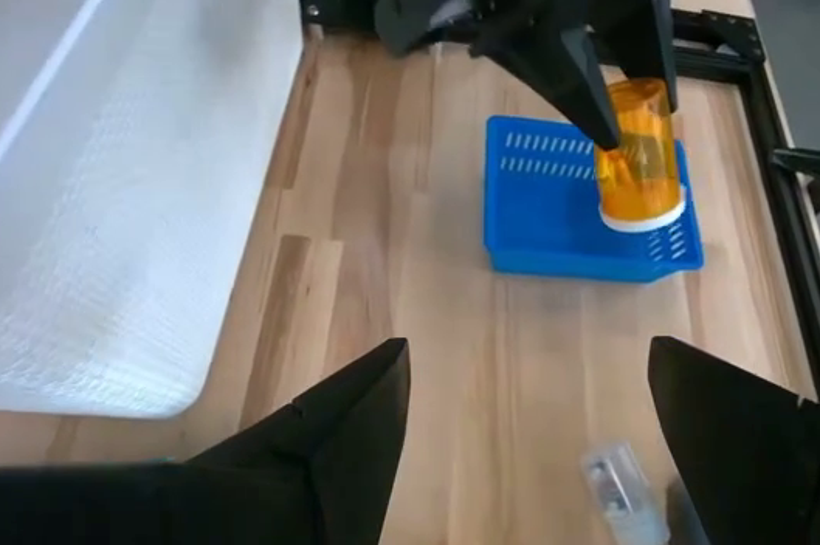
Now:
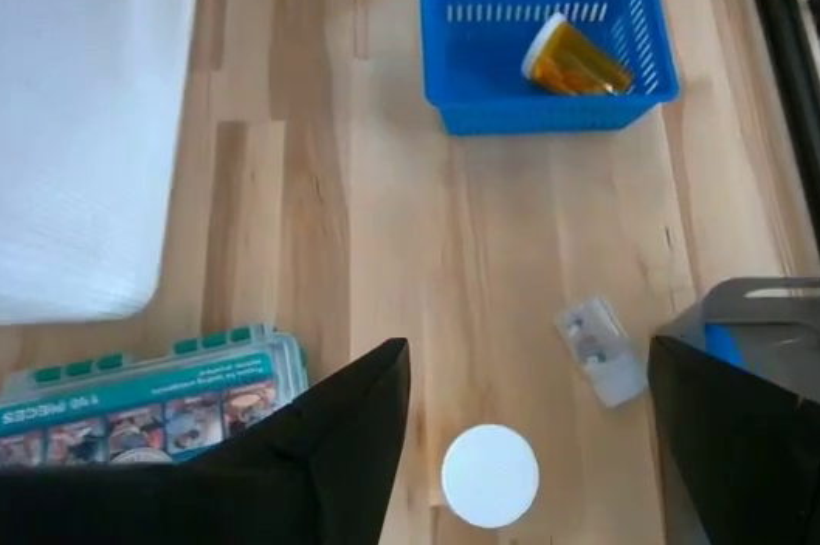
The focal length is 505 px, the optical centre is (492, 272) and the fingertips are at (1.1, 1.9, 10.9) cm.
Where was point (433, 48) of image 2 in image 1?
[493, 195]
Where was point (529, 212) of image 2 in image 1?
[559, 352]
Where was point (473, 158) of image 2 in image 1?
[512, 293]
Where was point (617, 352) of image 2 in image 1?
[640, 502]
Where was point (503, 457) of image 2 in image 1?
out of view
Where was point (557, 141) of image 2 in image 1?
[588, 286]
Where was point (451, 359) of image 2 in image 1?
[477, 492]
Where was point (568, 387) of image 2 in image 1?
[588, 532]
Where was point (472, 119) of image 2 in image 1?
[518, 261]
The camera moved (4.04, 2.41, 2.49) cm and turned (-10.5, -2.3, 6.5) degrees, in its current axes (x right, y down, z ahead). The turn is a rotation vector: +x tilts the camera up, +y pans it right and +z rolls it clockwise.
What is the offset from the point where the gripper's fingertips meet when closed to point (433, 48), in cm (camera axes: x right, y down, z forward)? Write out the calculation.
In image 1: (493, 195)
Lens distortion: small
Corrected for the turn = (493, 195) rotated by (10.5, 2.3, -6.5) degrees = (499, 96)
Disparity in x = 499 − 433 = 66 px
Pixels from centre = 499 − 492 = 7 px
Depth = (focal length × move right − pixels from centre × move ahead) ÷ disparity = (505 × 4.04 − 7 × 2.49) ÷ 66 = (2040.2 − 17.43) ÷ 66 = 2022.77 ÷ 66 = 30.6 cm
Right of the camera = (x − centre x) × depth ÷ focal length = (433 − 492) × 30.6 ÷ 505 = -3.6 cm
Down from the camera = (y − centre y) × depth ÷ focal length = (48 − 272) × 30.6 ÷ 505 = -13.6 cm
Offset = (right, down, depth) − fingertips = (-3.6, -13.6, 30.6) − (1.1, 1.9, 10.9) = (-4.7, -15.5, 19.7) cm
Between the fingers? no
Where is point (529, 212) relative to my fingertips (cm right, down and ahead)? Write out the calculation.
In image 1: (559, 352)
Lens distortion: small
Corrected for the turn = (559, 352) rotated by (10.5, 2.3, -6.5) degrees = (582, 250)
Disparity in x = 582 − 529 = 53 px
Pixels from centre = 582 − 492 = 90 px
Depth = (focal length × move right − pixels from centre × move ahead) ÷ disparity = (505 × 4.04 − 90 × 2.49) ÷ 53 = (2040.2 − 224.1) ÷ 53 = 1816.1 ÷ 53 = 34.3 cm
Right of the camera = (x − centre x) × depth ÷ focal length = (529 − 492) × 34.3 ÷ 505 = 2.5 cm
Down from the camera = (y − centre y) × depth ÷ focal length = (212 − 272) × 34.3 ÷ 505 = -4.1 cm
Offset = (right, down, depth) − fingertips = (2.5, -4.1, 34.3) − (1.1, 1.9, 10.9) = (1.4, -6.0, 23.4) cm
Between the fingers? no
